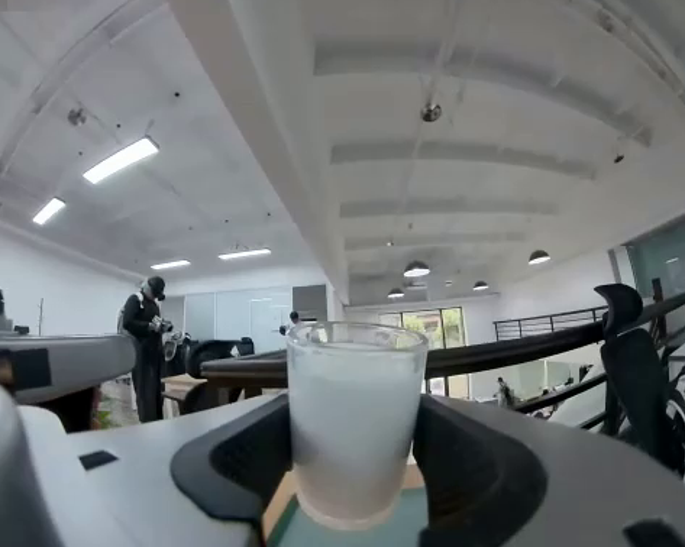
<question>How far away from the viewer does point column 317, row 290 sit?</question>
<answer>5.59 m</answer>
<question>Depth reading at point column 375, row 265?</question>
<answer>7.50 m</answer>
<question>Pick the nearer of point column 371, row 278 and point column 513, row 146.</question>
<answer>point column 513, row 146</answer>
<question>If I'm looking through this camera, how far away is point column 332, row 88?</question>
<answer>2.18 m</answer>
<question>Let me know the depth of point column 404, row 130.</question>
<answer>2.82 m</answer>
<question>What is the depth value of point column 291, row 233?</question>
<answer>5.57 m</answer>
